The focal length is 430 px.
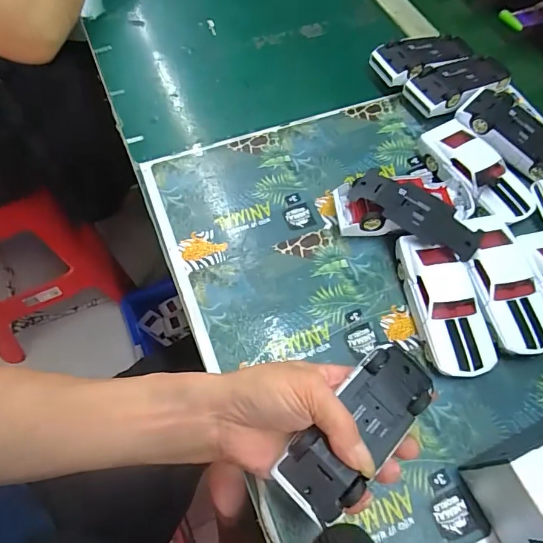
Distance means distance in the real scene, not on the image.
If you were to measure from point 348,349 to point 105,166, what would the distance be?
2.307 ft

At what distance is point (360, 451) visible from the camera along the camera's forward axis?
27.0cm

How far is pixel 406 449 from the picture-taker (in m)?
0.290

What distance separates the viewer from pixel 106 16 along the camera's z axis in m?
0.563

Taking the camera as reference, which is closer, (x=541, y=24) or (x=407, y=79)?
(x=407, y=79)

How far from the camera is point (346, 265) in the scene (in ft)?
1.333

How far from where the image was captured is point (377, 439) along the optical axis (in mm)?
287

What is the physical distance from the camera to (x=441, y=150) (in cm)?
43.9

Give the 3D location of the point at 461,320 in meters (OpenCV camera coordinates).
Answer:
(0.158, 0.041, 0.357)

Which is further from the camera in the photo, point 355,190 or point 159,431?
point 355,190

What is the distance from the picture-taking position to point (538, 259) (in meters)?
0.377

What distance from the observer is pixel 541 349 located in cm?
34.8

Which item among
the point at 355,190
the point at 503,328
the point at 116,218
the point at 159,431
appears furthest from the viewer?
the point at 116,218

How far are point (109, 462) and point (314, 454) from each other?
0.143m

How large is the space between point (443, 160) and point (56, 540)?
520mm

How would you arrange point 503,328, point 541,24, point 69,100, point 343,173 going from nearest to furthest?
point 503,328, point 343,173, point 541,24, point 69,100

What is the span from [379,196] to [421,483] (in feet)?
0.787

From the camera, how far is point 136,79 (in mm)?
527

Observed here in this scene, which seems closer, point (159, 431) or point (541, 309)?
point (159, 431)

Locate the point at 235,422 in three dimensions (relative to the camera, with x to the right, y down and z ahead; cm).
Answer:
(-2.3, 9.8, 27.7)

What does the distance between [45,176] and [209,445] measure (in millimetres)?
616

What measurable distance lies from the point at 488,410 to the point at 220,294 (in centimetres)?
24.4

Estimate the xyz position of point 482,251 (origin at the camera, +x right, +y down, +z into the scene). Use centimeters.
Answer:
(18.4, -1.8, 37.5)
